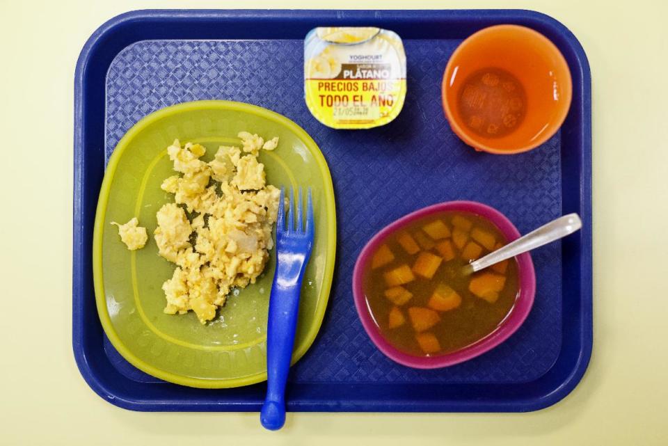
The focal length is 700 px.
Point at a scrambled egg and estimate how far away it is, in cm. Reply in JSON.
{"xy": [215, 223], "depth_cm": 46.3}
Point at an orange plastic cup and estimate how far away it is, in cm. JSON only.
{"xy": [495, 100], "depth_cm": 45.2}
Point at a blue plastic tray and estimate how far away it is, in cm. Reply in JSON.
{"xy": [364, 202], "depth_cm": 47.6}
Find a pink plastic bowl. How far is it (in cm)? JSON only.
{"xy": [474, 347], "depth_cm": 44.7}
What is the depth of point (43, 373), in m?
0.485
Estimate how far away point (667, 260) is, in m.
0.485
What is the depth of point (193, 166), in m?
0.459
